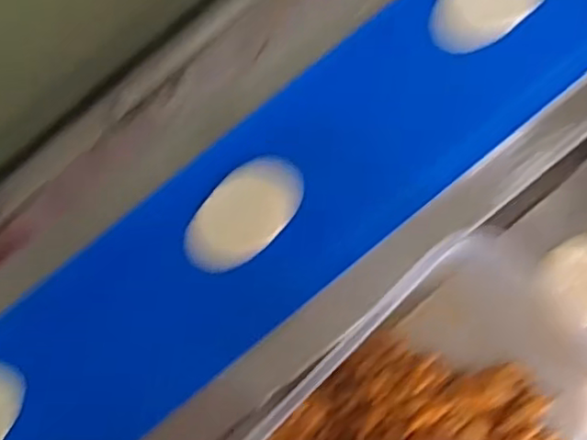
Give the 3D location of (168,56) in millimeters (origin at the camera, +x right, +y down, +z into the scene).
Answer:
(-252, -320, 1215)

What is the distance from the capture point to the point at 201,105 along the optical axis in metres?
1.258

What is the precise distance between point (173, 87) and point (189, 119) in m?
0.072

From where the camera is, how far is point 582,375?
0.701m

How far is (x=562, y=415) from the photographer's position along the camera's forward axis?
69.2cm

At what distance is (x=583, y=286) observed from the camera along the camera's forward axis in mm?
711

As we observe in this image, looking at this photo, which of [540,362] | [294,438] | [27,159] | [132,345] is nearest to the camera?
[294,438]

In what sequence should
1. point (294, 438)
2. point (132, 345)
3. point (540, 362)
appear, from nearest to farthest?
1. point (294, 438)
2. point (540, 362)
3. point (132, 345)

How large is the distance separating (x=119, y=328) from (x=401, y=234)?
1.332 ft

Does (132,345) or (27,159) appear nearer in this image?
(132,345)

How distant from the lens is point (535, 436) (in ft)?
2.173

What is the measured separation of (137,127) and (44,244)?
302 millimetres

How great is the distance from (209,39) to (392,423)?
860 mm

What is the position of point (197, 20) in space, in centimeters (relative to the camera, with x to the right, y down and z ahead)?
(-19.8, -39.1, 123.6)

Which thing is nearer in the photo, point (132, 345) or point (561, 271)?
point (561, 271)

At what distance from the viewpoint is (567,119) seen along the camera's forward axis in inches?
28.85

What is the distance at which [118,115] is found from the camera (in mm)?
1188

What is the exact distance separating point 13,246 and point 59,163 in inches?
7.33

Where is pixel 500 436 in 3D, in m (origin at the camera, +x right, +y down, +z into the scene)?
(0.212, 0.229, 0.659)

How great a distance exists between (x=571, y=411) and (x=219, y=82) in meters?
0.866

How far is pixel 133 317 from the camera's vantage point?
2.690ft

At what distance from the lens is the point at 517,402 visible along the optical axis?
2.202ft
